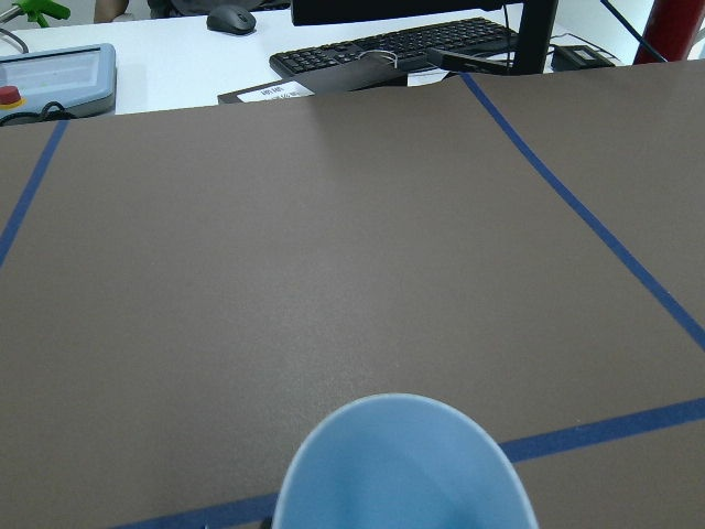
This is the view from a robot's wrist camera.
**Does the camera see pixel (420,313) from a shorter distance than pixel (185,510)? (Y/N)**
N

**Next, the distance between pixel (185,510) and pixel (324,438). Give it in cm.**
9.0

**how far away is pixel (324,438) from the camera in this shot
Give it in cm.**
16.2

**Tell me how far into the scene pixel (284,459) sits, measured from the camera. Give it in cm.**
22.6

